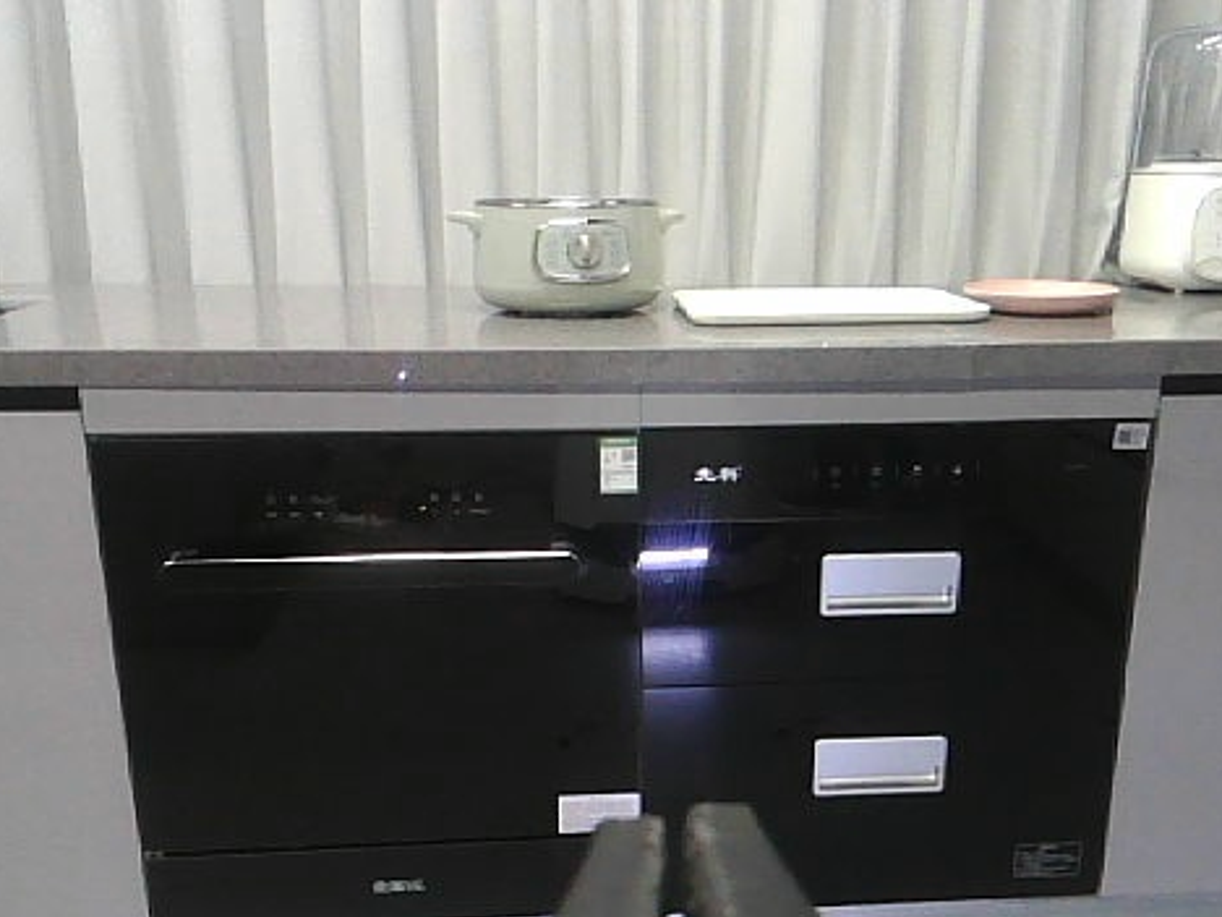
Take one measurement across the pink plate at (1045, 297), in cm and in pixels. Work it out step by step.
True size ~ 17.0 cm
Opposite edges: (975, 297), (1113, 297)
Apparent size = 1113 - 975 = 138 px
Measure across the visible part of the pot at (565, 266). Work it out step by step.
True size ~ 13.6 cm
Opposite edges: (565, 199), (565, 314)
Apparent size = 314 - 199 = 115 px
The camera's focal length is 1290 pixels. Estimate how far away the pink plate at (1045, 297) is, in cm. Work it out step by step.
Distance from the camera = focal length * true size / apparent size = 1290 * 17.0 / 138 = 158.9 cm
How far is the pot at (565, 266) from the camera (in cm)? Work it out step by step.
Distance from the camera = focal length * true size / apparent size = 1290 * 13.6 / 115 = 152.6 cm
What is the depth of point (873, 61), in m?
1.95
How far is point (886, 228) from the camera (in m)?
2.00
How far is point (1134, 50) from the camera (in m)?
1.95
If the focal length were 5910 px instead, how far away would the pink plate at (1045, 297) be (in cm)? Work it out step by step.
Distance from the camera = focal length * true size / apparent size = 5910 * 17.0 / 138 = 728.0 cm
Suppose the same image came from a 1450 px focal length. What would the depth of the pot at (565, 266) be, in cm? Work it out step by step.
Distance from the camera = focal length * true size / apparent size = 1450 * 13.6 / 115 = 171.5 cm
